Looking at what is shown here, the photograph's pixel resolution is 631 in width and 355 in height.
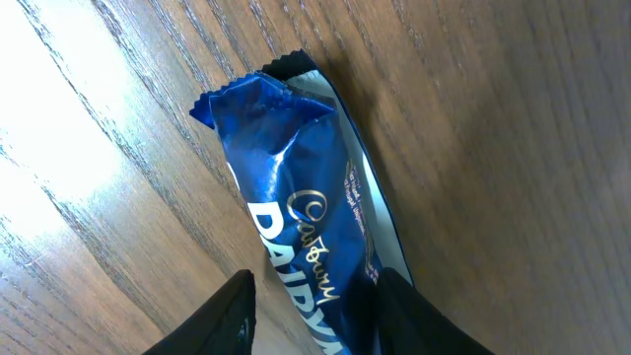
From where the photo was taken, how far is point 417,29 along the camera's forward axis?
0.09 meters

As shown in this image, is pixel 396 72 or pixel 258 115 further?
pixel 396 72

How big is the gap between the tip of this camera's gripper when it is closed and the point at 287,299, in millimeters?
21

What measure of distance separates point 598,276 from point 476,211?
6.7cm

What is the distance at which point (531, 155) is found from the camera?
0.10m

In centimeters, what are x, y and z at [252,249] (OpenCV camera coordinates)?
(-1.9, 2.4, 10.4)

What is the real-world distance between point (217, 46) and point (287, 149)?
0.127 ft

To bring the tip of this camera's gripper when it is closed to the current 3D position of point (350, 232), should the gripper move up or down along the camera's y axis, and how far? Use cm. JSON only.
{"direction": "up", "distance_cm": 2.1}

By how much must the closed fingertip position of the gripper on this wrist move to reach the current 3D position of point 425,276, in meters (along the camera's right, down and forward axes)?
(0.041, 0.002, 0.021)

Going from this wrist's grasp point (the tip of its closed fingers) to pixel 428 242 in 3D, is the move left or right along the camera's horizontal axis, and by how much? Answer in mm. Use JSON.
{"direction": "right", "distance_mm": 41}

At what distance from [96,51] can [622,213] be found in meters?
0.18

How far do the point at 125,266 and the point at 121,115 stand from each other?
1.88 inches

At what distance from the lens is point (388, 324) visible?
7.4 centimetres

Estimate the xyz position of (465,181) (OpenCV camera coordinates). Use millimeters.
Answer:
(51, 2, 106)

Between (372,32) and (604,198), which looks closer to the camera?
(372,32)

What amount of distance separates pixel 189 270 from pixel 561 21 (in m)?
0.14

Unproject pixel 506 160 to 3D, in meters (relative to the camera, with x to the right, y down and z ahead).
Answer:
(0.064, -0.005, 0.105)

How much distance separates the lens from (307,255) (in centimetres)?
7.4

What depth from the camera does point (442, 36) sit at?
0.09m

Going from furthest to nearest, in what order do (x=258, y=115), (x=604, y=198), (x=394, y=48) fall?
(x=604, y=198) → (x=394, y=48) → (x=258, y=115)

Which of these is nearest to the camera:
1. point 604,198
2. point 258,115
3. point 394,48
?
point 258,115

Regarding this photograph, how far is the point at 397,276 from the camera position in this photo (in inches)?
3.26

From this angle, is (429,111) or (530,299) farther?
(530,299)

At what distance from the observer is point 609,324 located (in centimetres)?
13.7

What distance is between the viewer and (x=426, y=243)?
4.38 inches

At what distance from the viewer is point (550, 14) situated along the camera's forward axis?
0.09 m

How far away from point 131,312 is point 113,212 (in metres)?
0.04
